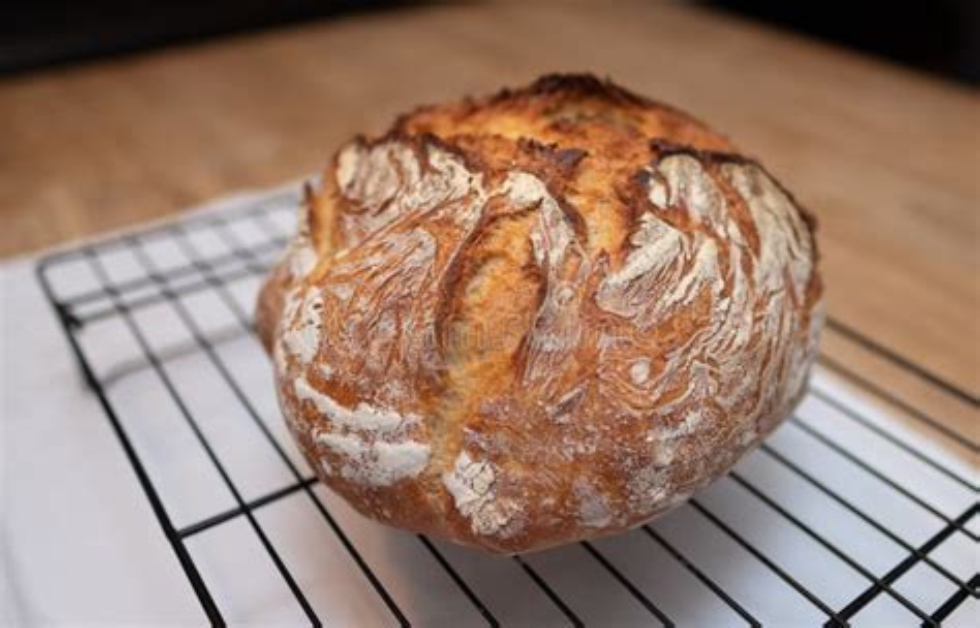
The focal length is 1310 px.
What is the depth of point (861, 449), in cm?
61.2
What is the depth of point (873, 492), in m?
0.584
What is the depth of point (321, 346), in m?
0.498
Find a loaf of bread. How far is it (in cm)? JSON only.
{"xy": [538, 315], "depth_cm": 47.9}
